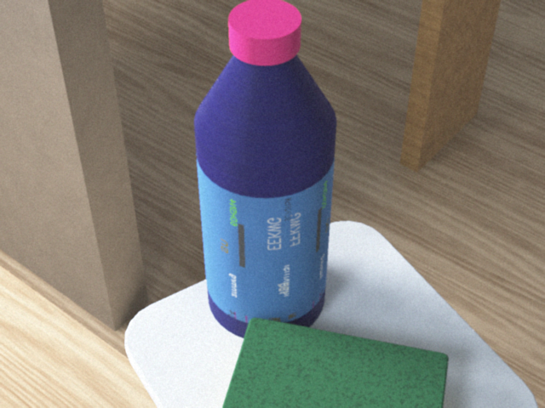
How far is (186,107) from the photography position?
2272mm

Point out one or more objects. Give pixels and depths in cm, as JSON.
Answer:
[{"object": "bottle", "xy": [265, 175], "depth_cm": 38.6}]

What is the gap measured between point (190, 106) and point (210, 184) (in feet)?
6.21

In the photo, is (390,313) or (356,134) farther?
(356,134)

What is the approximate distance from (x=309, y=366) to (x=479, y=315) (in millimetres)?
1435

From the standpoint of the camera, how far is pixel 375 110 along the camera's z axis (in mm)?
2266

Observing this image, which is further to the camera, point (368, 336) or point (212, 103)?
point (368, 336)

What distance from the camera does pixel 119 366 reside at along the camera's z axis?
78.8 cm

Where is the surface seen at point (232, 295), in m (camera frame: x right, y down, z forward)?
(-0.020, 0.046, 0.451)

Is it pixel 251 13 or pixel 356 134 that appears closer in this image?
pixel 251 13

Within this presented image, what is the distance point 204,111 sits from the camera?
0.40 m

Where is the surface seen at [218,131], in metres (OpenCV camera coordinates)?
(-0.023, -0.032, 0.387)

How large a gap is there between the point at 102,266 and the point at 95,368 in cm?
85.8

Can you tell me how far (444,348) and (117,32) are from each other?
217.8cm

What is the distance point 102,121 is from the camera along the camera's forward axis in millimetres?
1444

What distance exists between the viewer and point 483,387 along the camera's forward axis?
45.2 cm

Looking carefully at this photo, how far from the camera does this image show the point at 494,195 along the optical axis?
204.6 cm

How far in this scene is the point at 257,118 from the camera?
0.38 meters
